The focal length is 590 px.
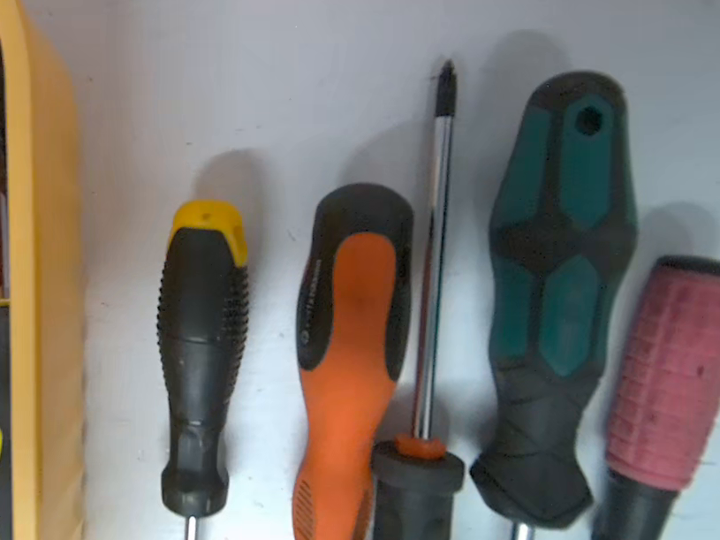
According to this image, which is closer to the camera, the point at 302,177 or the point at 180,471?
the point at 180,471

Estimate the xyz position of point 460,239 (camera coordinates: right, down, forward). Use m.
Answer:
(0.026, -0.008, 0.191)

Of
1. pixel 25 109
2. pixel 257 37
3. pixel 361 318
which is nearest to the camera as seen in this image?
pixel 25 109

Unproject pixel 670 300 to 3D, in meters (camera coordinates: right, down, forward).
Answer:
(0.074, 0.007, 0.180)

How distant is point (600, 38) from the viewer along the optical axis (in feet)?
0.64

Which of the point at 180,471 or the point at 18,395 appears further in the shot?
the point at 180,471

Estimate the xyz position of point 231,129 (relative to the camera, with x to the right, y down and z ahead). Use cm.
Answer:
(-4.0, -4.0, 18.1)

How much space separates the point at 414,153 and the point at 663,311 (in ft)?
0.24

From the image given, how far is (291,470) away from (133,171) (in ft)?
0.33

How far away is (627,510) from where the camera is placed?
0.18 m

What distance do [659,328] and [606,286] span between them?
0.074 feet

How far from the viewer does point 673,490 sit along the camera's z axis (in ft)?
0.60

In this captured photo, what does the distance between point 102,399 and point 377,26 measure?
13.7 centimetres

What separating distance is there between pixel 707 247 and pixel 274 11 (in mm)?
138

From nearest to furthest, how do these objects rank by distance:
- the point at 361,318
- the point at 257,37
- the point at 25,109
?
the point at 25,109, the point at 361,318, the point at 257,37

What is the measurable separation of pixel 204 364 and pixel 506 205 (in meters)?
0.09

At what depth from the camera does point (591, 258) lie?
16.5 cm

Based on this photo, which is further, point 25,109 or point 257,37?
point 257,37

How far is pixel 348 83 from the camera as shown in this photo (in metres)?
0.18

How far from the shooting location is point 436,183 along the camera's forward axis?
0.18m

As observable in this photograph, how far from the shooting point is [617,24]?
195mm

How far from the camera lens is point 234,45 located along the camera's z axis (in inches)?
7.09

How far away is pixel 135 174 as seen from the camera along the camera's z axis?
0.581 feet
